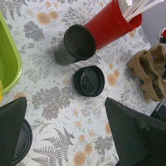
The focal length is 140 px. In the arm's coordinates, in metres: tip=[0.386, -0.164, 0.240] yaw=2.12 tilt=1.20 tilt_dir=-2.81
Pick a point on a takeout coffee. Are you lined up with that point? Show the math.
Takeout coffee: pixel (23, 137)
Where the gripper would land if lowered vertically: (23, 111)
Gap right in the image: about -0.015 m
Gap up in the image: about -0.052 m
Image right, in the arm's axes = (cos(yaw), sin(yaw)) = (cos(2.12), sin(2.12)) = (-0.522, 0.853)
Image up, in the arm's axes = (-sin(yaw), cos(yaw)) = (-0.853, -0.522)
Move = gap right * image right + gap up * image up = -0.015 * (-0.522, 0.853) + (-0.052) * (-0.853, -0.522) = (0.052, 0.014) m
New position = tip + move = (0.386, -0.164) + (0.052, 0.014) = (0.438, -0.150) m
Distance to move = sqrt(0.052^2 + 0.014^2) = 0.054 m
Lined up (within 0.02 m)? 0.054 >= 0.02, so no
